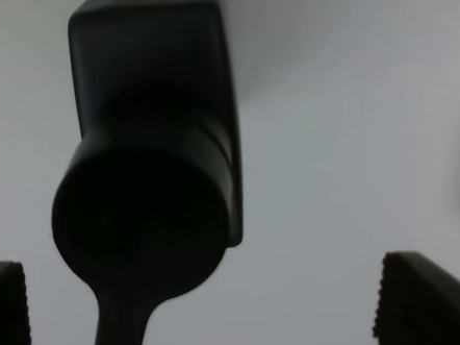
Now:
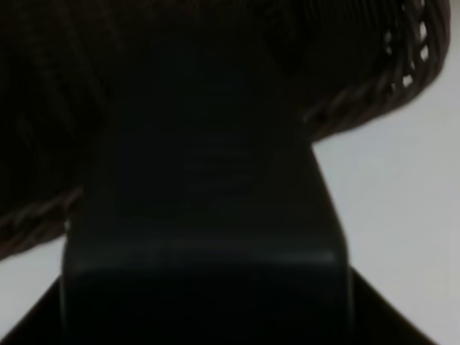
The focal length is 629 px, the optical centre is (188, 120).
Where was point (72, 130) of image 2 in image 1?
out of view
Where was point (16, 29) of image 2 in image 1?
out of view
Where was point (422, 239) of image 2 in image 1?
out of view
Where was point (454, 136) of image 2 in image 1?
out of view
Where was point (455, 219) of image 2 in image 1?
out of view
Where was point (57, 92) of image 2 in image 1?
out of view
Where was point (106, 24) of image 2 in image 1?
out of view
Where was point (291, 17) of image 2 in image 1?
out of view
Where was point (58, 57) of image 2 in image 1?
out of view
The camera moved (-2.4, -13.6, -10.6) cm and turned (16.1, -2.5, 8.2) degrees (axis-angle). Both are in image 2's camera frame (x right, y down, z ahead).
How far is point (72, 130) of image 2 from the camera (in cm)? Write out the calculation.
In image 1: out of view, so can't triangulate
Estimated depth: about 32.5 cm
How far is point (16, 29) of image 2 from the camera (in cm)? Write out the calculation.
In image 1: out of view, so can't triangulate
Estimated depth: about 32.1 cm
